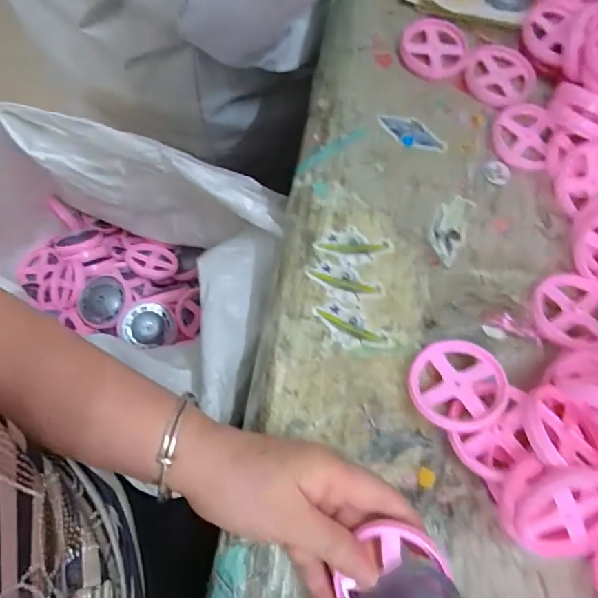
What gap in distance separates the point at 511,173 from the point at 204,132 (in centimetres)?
41.7

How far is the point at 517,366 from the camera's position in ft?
1.15

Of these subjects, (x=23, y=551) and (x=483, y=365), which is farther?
(x=483, y=365)

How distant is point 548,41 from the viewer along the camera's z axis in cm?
44.9

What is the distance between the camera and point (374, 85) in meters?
0.44

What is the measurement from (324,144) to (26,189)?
46.1cm

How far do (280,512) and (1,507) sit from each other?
13.0 centimetres

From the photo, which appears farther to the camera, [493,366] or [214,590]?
[493,366]

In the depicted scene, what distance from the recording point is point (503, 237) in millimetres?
390

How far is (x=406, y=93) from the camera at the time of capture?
1.427ft

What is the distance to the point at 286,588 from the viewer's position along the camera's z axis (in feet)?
0.94

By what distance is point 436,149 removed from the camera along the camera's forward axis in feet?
1.36

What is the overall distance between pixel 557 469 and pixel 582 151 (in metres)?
0.26

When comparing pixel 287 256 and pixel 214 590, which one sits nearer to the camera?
pixel 214 590

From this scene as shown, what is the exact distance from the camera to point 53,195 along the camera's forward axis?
2.174 ft

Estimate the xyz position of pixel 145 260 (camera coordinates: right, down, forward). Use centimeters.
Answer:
(-19.7, -5.0, 60.2)

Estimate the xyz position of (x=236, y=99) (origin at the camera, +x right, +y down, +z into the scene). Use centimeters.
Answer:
(-7.9, -25.3, 59.4)

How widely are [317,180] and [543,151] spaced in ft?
0.67

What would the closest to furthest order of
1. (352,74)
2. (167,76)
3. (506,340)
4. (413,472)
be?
(413,472) → (506,340) → (352,74) → (167,76)

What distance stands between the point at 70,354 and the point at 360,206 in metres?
0.25

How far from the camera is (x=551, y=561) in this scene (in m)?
0.31

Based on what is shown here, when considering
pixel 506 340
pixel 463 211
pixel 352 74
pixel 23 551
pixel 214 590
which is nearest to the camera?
pixel 23 551

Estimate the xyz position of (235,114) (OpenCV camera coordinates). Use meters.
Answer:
(-0.084, -0.243, 0.615)
